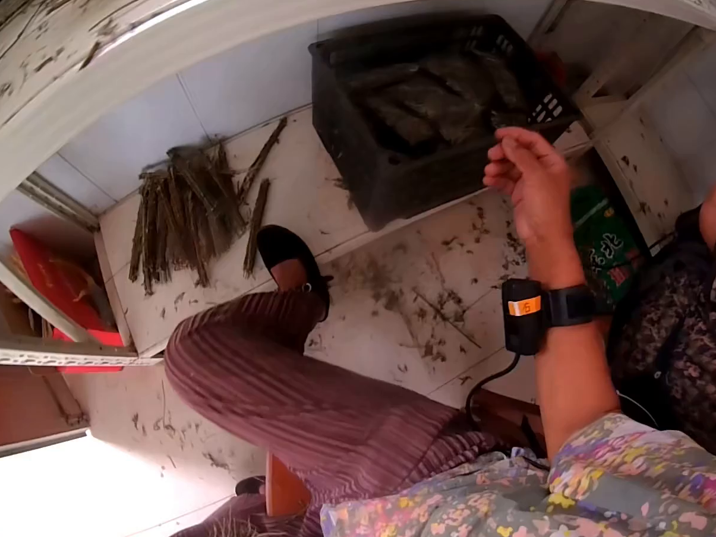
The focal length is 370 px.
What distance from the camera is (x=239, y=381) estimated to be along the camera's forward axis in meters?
0.345

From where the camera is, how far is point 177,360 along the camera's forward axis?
1.161 ft

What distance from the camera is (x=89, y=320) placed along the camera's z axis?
65.7 centimetres

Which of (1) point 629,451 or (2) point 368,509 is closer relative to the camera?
(1) point 629,451

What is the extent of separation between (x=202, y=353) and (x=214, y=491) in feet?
2.347

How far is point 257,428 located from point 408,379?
63.2 centimetres

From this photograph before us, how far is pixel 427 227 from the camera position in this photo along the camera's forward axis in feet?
3.383

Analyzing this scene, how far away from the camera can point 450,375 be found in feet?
3.062

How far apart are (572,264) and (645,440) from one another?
0.570ft

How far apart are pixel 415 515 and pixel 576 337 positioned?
222 millimetres

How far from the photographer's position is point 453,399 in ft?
3.003

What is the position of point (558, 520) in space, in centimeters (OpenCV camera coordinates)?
(12.5, 15.6, 16.2)

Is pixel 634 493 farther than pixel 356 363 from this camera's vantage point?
No

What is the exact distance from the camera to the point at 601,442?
0.220 metres

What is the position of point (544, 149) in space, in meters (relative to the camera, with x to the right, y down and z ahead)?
(0.187, -0.127, 0.325)

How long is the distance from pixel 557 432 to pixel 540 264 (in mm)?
172

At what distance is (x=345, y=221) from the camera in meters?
0.827

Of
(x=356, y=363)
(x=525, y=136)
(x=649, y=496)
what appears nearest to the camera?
(x=649, y=496)

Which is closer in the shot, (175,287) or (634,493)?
(634,493)

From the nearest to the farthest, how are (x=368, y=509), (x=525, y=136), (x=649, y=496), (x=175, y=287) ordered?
1. (x=649, y=496)
2. (x=368, y=509)
3. (x=525, y=136)
4. (x=175, y=287)

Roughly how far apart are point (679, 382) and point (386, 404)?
382 mm

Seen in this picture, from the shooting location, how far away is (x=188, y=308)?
759mm

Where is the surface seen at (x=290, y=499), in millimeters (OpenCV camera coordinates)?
(-101, 323, 438)
